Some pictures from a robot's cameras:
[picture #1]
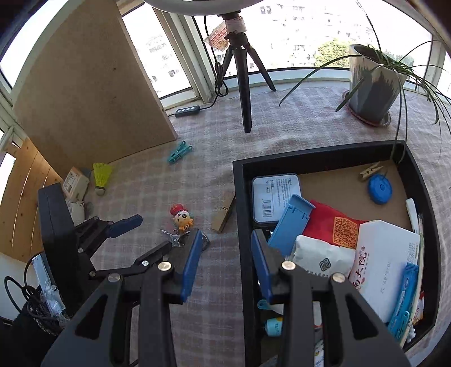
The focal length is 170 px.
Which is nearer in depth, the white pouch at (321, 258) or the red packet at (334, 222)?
The white pouch sits closer.
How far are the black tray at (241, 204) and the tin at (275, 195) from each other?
Straight line: 5.0cm.
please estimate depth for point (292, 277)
Point (292, 277) sits about 6.7cm away.
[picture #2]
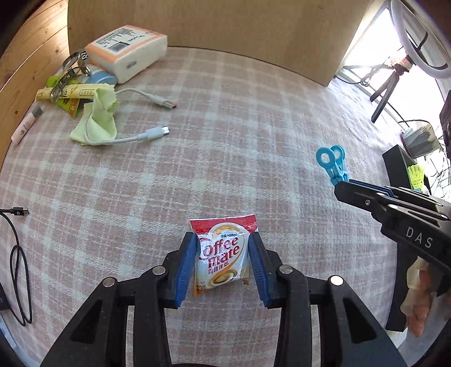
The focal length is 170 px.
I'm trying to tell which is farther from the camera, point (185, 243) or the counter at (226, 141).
The counter at (226, 141), it's more distant.
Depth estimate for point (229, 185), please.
13.8cm or so.
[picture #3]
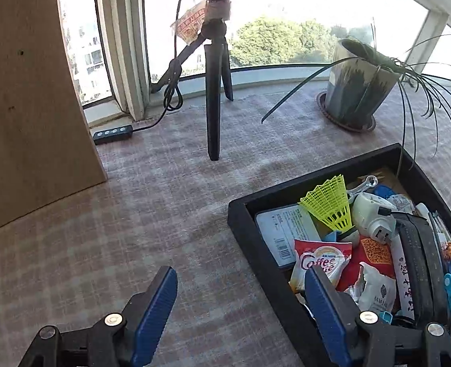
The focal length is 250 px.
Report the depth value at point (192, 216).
I'd estimate 28.7cm.
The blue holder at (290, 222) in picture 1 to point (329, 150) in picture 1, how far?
Roughly 11.5cm.
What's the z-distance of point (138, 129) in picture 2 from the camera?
Depth: 13.9cm.
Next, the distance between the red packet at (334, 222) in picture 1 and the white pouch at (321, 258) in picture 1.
Straight line: 5.7cm.
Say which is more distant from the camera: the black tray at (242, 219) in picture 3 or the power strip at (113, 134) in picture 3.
That's the power strip.
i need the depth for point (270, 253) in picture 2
I'd say 9.1cm.
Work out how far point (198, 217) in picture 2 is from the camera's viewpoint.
Close to 12.5cm.
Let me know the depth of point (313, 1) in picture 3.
It's 38.2cm away.
